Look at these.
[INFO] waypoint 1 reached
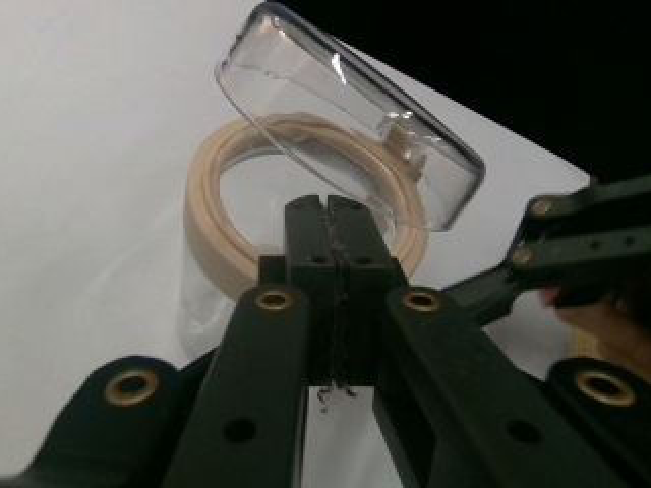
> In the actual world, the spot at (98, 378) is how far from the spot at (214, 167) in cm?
9.0cm
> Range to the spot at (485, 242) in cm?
29.5cm
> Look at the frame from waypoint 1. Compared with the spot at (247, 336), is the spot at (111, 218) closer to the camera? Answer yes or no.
no
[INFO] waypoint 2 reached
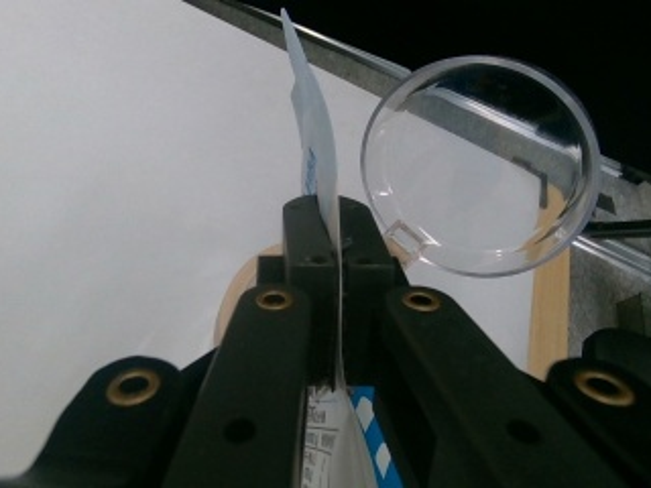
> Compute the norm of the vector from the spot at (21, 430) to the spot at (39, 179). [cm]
14.8cm
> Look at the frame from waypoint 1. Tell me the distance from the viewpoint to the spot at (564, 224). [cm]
16.4cm
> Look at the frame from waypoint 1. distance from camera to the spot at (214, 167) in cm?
13.8cm
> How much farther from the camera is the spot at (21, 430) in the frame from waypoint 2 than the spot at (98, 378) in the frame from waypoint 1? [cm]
13.8cm
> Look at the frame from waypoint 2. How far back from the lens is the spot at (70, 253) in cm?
24.6cm
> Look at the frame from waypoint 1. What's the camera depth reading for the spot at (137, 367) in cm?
6.2cm
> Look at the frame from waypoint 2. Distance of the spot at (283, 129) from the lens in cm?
34.8cm
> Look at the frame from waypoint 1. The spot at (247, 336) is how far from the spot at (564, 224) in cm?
13.9cm
